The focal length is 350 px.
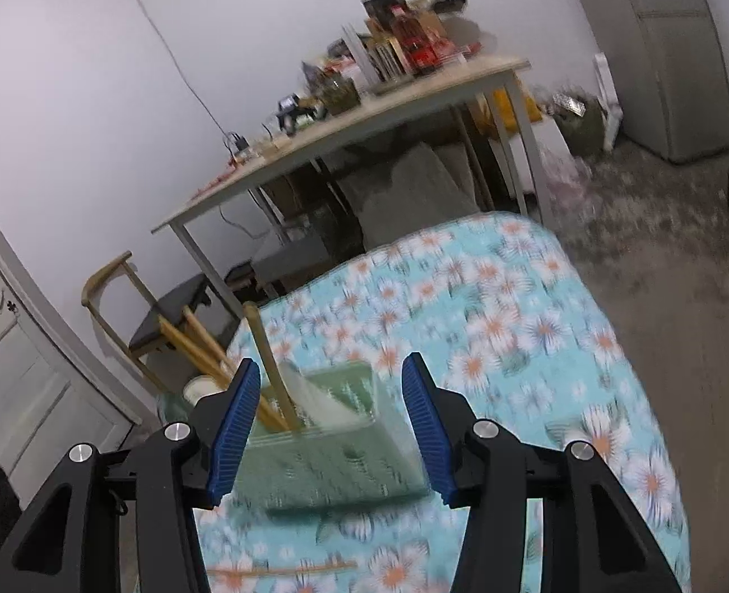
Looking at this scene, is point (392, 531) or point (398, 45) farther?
point (398, 45)

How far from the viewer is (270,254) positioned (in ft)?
3.973

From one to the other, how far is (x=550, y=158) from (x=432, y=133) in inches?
23.36

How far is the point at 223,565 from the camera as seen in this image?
270 millimetres

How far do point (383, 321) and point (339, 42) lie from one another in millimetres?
1731

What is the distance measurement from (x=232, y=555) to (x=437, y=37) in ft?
5.711

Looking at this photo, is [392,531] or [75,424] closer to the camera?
[392,531]

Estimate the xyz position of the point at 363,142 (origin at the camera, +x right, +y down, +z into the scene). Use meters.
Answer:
(0.007, -0.802, 1.678)

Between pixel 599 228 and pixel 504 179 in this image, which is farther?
pixel 504 179

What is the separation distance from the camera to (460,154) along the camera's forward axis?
1.257m

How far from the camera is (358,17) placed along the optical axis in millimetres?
1484

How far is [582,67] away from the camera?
140.3 centimetres

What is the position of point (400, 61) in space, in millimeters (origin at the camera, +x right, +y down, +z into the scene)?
(143, -787, 972)

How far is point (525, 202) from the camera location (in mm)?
1410

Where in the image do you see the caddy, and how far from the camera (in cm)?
[338, 465], 23.8 cm

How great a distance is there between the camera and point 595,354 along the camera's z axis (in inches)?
11.49

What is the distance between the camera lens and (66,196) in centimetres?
104.7

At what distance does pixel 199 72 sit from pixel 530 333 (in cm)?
249.3
